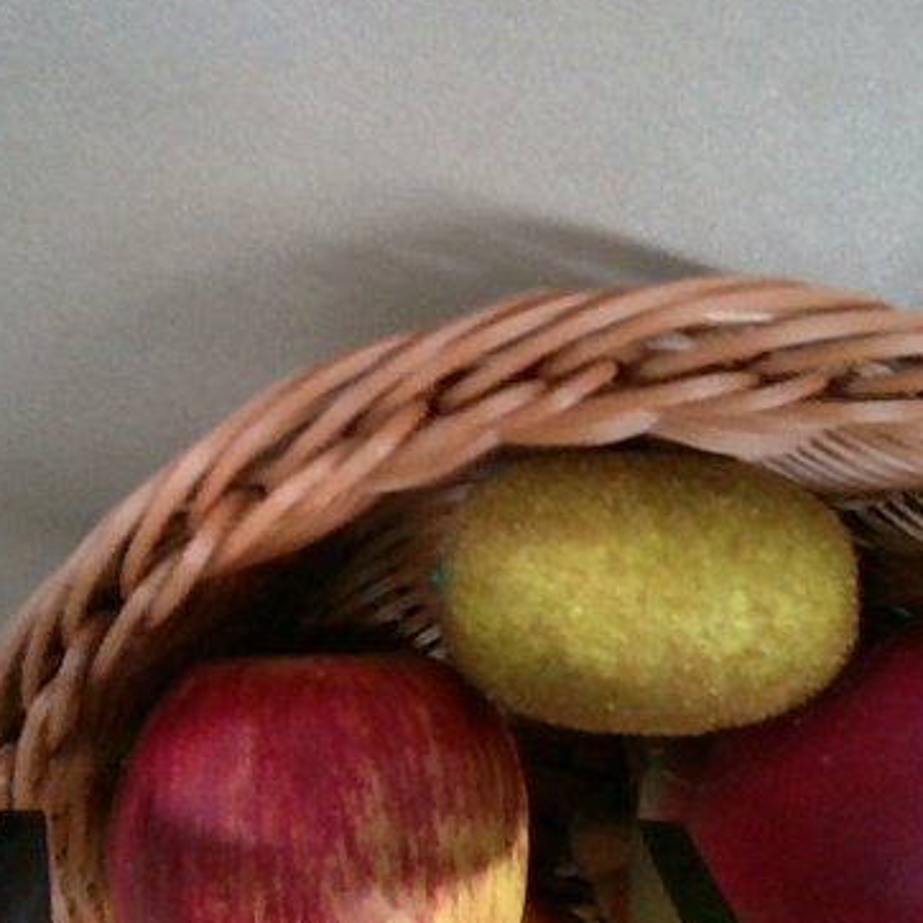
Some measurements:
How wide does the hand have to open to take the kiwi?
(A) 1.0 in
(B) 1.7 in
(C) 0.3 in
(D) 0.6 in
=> (B)
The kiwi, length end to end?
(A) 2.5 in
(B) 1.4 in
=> (A)
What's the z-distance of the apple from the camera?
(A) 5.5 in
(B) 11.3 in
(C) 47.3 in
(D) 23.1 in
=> (A)
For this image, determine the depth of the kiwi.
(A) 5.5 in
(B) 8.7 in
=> (A)
